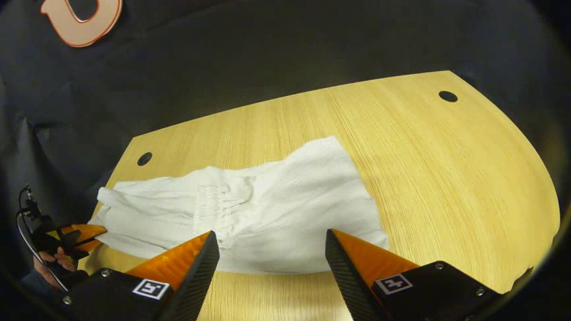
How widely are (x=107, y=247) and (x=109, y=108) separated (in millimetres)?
488

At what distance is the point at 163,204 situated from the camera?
1.256ft

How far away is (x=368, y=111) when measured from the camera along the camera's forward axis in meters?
0.448

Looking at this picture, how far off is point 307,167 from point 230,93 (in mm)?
339

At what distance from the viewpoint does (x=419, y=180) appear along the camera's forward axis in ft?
1.014

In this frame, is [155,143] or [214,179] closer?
[214,179]

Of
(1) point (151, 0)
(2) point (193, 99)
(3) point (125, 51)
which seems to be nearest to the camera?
(1) point (151, 0)

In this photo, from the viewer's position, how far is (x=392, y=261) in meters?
0.099

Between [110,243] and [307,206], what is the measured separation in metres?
0.444

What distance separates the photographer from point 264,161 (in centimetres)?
42.7

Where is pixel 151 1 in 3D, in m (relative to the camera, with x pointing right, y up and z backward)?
(-0.263, 0.362, -0.244)

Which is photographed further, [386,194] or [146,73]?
[146,73]

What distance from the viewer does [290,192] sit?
302 mm

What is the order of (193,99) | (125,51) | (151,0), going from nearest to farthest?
1. (151,0)
2. (125,51)
3. (193,99)

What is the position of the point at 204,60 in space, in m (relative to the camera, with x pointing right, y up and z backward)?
(-0.185, 0.262, -0.415)

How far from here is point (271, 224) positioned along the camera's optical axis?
0.897 feet

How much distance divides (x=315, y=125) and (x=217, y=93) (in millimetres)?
278

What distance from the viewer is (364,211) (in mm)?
241

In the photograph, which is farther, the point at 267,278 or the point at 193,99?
the point at 193,99

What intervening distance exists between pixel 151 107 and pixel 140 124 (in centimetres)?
10.8

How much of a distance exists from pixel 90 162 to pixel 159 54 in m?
0.641

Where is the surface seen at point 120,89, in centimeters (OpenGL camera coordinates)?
(-47.0, 22.2, -43.8)

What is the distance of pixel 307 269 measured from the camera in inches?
8.76
